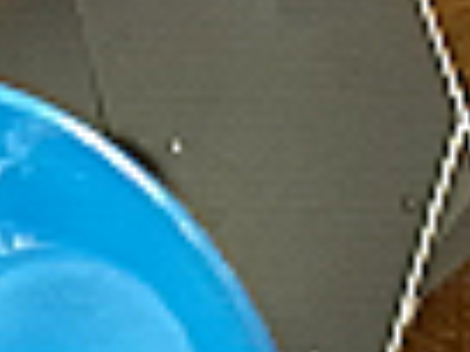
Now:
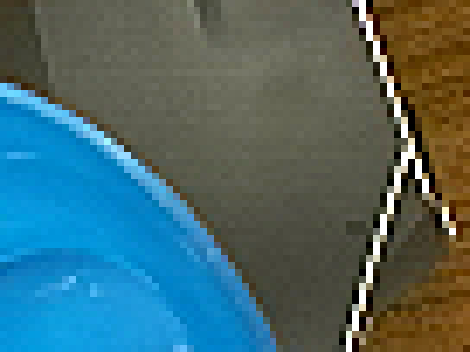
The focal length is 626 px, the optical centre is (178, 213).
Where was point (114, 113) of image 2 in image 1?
[157, 88]
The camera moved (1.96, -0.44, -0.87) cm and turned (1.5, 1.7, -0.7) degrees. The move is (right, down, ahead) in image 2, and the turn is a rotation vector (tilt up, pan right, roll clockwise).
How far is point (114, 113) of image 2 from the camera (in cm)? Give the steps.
In image 1: (157, 88)
Lens distortion: small
Corrected for the turn = (157, 88) rotated by (-1.5, -1.7, 0.7) degrees = (140, 104)
Disparity in x = 140 - 114 = 26 px
Pixels from centre = 140 - 178 = -38 px
Depth = (focal length * move right - pixels from centre * move ahead) / disparity = (626 * 1.96 - (-38) * (-0.87)) / 26 = (1226.96 - 33.06) / 26 = 1193.9 / 26 = 45.9 cm
